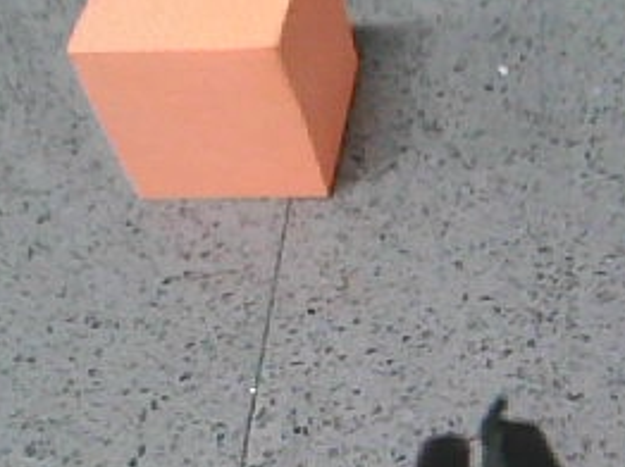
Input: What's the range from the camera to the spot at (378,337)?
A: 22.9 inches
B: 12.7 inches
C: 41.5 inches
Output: B
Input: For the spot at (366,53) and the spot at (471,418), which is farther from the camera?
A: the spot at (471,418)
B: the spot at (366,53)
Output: B
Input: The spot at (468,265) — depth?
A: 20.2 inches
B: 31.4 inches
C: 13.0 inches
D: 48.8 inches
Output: C
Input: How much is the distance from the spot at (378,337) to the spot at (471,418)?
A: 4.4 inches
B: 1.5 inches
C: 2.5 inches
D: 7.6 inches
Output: B
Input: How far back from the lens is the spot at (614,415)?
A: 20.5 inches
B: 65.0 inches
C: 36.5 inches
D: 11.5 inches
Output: D
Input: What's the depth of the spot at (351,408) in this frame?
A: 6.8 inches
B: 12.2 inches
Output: B
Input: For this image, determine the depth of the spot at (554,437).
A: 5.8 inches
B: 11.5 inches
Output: B
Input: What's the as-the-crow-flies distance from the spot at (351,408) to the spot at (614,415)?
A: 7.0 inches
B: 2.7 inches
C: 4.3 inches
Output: B
